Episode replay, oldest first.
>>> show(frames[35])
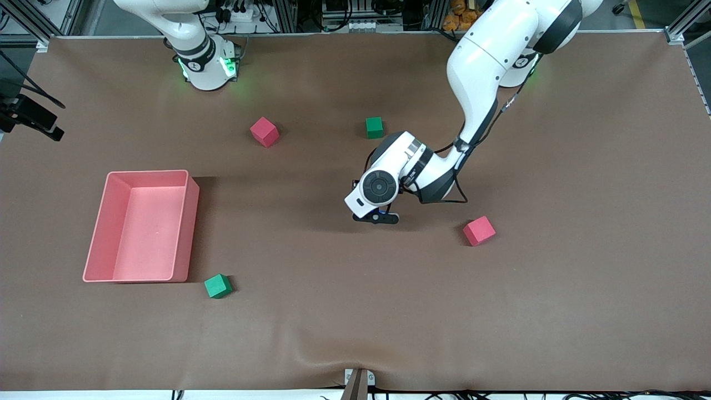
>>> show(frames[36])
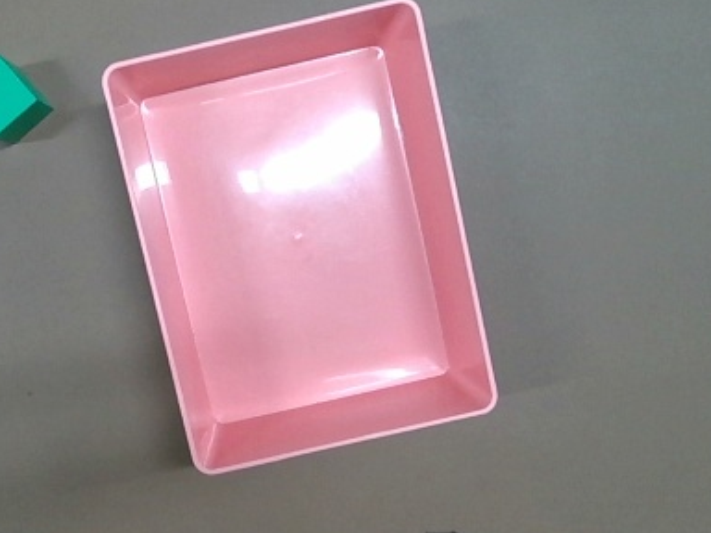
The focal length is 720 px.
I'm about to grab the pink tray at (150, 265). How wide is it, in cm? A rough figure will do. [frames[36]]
~24 cm
